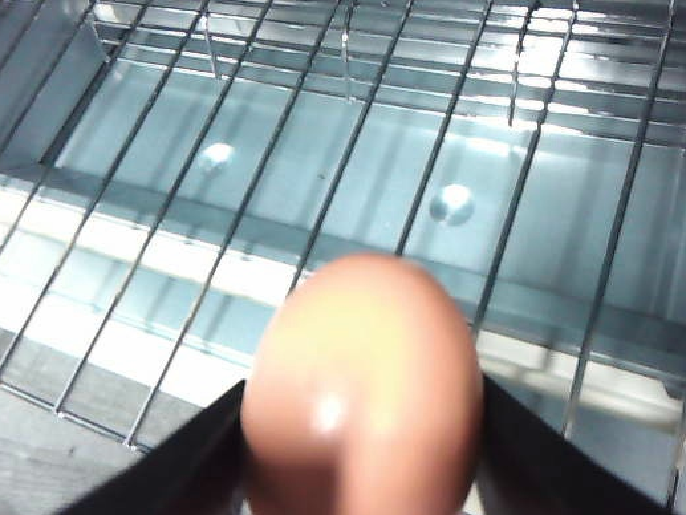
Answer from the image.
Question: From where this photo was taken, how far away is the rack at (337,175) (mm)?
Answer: 221 mm

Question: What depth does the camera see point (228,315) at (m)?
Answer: 0.212 m

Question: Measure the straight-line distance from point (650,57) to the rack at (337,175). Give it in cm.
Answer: 12.2 cm

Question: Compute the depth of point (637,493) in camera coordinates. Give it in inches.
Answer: 3.1 in

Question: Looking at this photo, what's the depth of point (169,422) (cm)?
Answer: 22.7 cm

